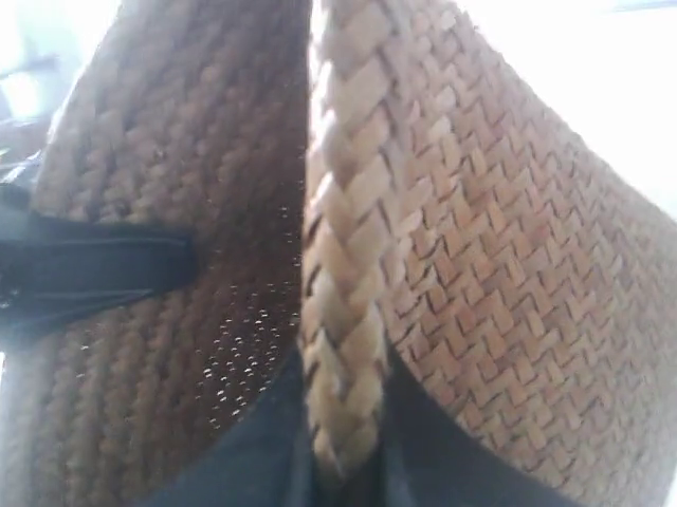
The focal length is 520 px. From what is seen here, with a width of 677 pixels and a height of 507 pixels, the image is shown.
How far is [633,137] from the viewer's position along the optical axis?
67.8 centimetres

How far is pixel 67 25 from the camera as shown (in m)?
2.73

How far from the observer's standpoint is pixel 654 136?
0.67 m

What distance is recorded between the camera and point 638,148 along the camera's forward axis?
26.46 inches

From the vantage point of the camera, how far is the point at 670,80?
0.66m

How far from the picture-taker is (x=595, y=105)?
0.72m

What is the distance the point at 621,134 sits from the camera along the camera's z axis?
0.69 meters

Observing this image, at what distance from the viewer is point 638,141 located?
67.3cm

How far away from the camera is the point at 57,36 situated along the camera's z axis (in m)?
2.74
